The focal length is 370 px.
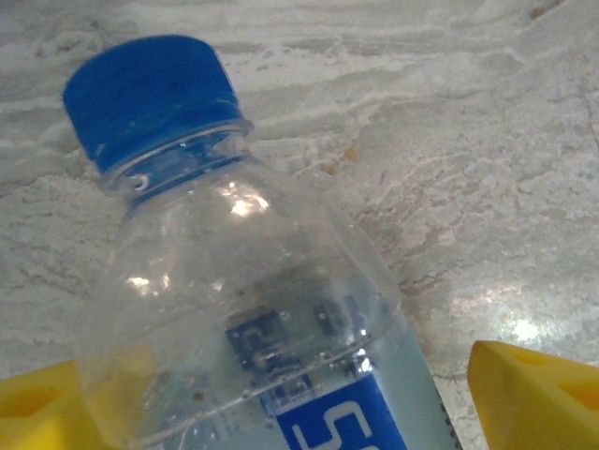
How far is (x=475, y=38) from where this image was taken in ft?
0.344

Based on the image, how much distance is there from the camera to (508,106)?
107mm

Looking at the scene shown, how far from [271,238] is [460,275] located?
59mm

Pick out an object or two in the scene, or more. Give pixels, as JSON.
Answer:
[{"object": "blue-capped bottle", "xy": [253, 309]}]

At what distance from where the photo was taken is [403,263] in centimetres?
11.0

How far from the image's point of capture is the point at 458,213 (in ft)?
0.358

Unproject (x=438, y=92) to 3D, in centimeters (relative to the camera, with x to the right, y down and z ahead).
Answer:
(3.9, -3.9, 10.6)

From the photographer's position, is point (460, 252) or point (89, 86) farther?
point (460, 252)

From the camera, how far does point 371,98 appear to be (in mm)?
105

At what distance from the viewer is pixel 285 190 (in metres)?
0.104

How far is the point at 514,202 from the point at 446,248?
24mm

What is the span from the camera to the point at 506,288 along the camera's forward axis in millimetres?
111

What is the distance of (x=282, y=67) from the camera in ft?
0.340

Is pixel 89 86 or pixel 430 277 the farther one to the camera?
pixel 430 277

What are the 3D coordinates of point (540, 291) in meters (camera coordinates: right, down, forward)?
(0.073, 0.020, 0.112)

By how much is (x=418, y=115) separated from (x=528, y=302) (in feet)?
0.217

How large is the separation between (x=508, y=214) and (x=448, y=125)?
3.2 centimetres
